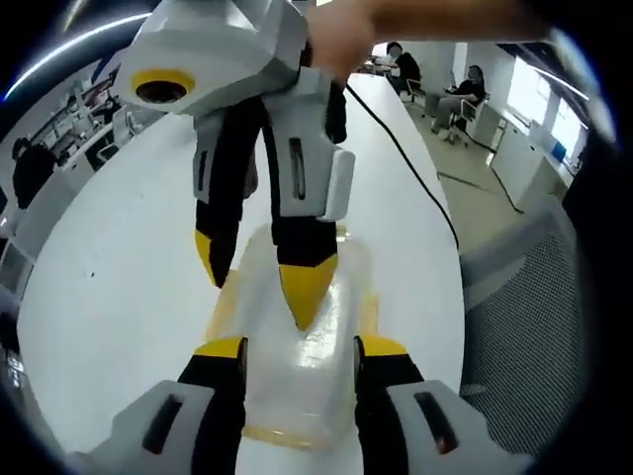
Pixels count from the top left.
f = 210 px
From the camera, how far is the surface at [165, 356]? 17.2 centimeters
For this image, is the surface at [291, 193] less than 7 centimeters away from the camera? No
The surface at [417, 310] closer than the surface at [353, 211]? Yes
Between the surface at [400, 331] and the surface at [422, 213], which is further from where the shot was taken? The surface at [422, 213]
What is the distance between the camera and the surface at [461, 147]? 201.8 centimeters
